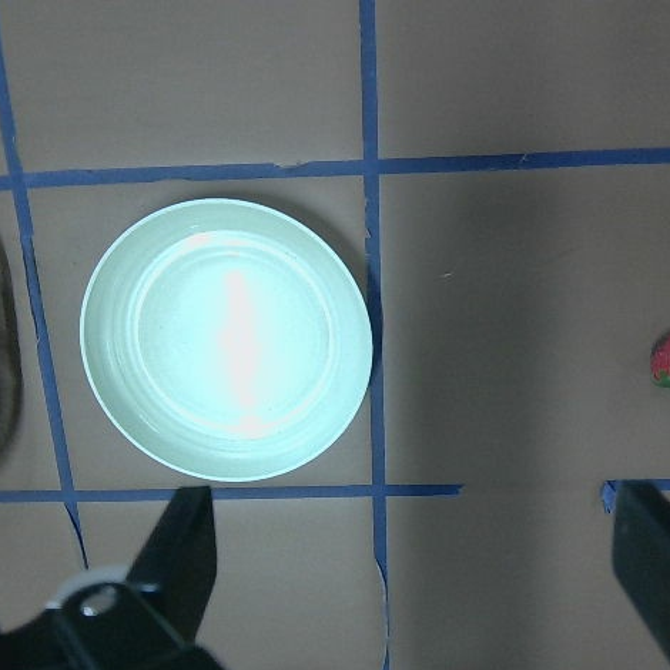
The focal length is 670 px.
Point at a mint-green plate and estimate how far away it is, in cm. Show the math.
Pixel: (228, 337)
Endpoints: (79, 340), (371, 340)
Span in the image = 371 - 79 = 292 px
Physical span ≈ 19.9 cm
Depth = focal length × physical span / span in the image = 670 × 19.9 / 292 = 45.7 cm
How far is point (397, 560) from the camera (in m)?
0.521
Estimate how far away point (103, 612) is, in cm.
9.6
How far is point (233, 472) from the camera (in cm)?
48.0
